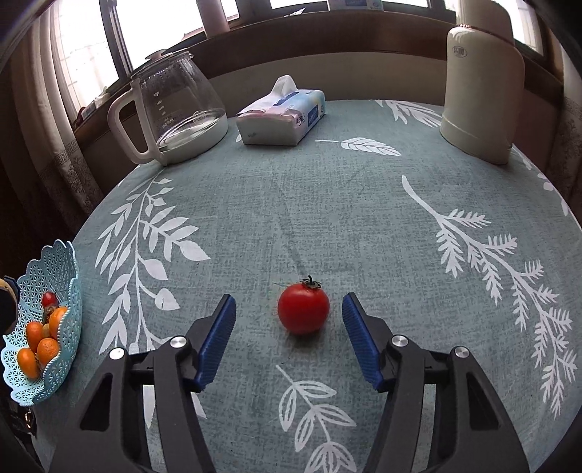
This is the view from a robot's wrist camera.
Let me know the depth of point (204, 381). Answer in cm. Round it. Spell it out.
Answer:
six centimetres
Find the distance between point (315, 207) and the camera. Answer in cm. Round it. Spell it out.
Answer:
nineteen centimetres
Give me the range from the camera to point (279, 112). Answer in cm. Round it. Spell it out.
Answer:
twenty-five centimetres
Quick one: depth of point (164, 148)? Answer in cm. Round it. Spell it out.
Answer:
thirty-two centimetres
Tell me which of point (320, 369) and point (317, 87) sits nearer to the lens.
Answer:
point (320, 369)
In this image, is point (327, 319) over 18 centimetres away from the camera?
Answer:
no
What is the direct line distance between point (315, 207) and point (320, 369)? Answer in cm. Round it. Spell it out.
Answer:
thirteen centimetres
